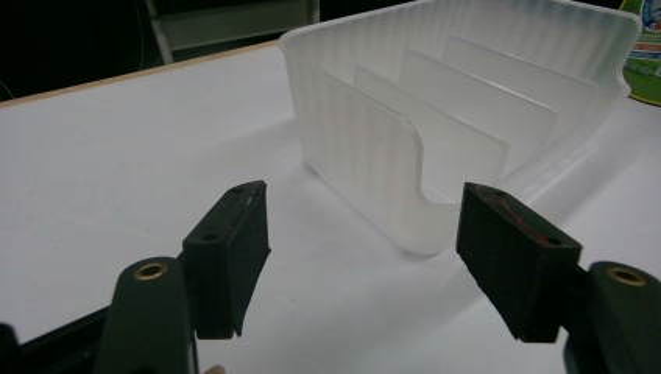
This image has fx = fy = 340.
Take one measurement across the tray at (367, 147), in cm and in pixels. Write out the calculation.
Real size: about 24.1 cm
Opposite edges: (303, 153), (627, 86)
Size in pixels = sqrt((627 - 303)^2 + (153 - 86)^2) = 331 px
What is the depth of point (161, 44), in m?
1.425
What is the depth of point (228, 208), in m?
0.084
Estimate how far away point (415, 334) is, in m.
0.166
